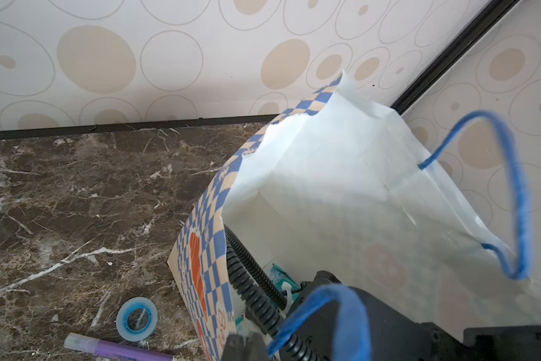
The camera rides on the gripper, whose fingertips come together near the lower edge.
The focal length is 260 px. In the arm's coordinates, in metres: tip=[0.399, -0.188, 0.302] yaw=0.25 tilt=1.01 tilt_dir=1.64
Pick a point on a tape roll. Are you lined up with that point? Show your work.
Tape roll: pixel (123, 322)
Going straight down, the gripper lands at: (186, 355)
Offset right in the picture ~ -0.082 m
Offset up in the picture ~ 0.034 m
Picture right, in the arm's axes = (cos(yaw), sin(yaw)) = (cos(0.25), sin(0.25)) = (0.969, 0.247)
Picture up, in the arm's axes = (-sin(yaw), cos(yaw)) = (-0.247, 0.969)
Move = offset right * picture right + offset up * picture up = -0.082 * (0.969, 0.247) + 0.034 * (-0.247, 0.969) = (-0.088, 0.013) m
Goal = tip + move = (0.399, -0.188) + (-0.088, 0.013) = (0.311, -0.175) m
Length of the move = sqrt((-0.088)**2 + 0.013**2) = 0.089 m
Lined up (within 0.02 m)? 0.089 >= 0.02, so no
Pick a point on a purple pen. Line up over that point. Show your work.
Purple pen: pixel (126, 357)
Going straight down, the gripper lands at: (186, 355)
Offset right in the picture ~ -0.072 m
Offset up in the picture ~ -0.002 m
Picture right, in the arm's axes = (cos(yaw), sin(yaw)) = (cos(0.25), sin(0.25)) = (0.969, 0.247)
Picture up, in the arm's axes = (-sin(yaw), cos(yaw)) = (-0.247, 0.969)
Move = offset right * picture right + offset up * picture up = -0.072 * (0.969, 0.247) + (-0.002) * (-0.247, 0.969) = (-0.069, -0.020) m
Goal = tip + move = (0.399, -0.188) + (-0.069, -0.020) = (0.330, -0.208) m
Length of the move = sqrt((-0.069)**2 + (-0.020)**2) = 0.072 m
Lined up to begin with (within 0.02 m)? 0.072 >= 0.02, so no
